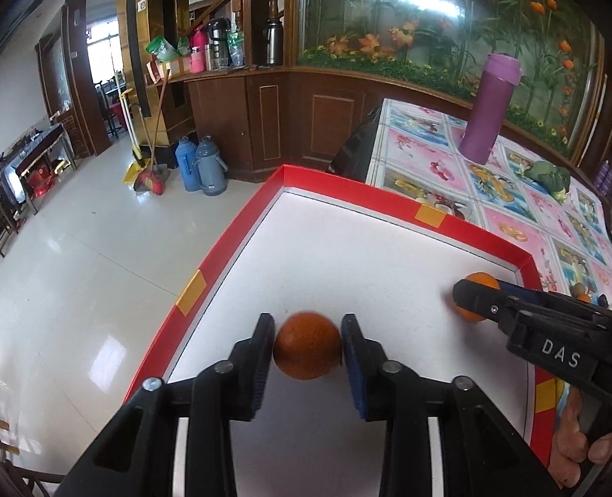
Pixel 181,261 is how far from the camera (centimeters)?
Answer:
115.7
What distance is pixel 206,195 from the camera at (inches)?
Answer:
59.1
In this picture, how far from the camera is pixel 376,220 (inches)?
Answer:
8.2
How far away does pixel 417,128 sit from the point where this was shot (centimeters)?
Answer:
41.4
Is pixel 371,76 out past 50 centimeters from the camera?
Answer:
Yes.
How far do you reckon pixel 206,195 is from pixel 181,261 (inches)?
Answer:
21.1
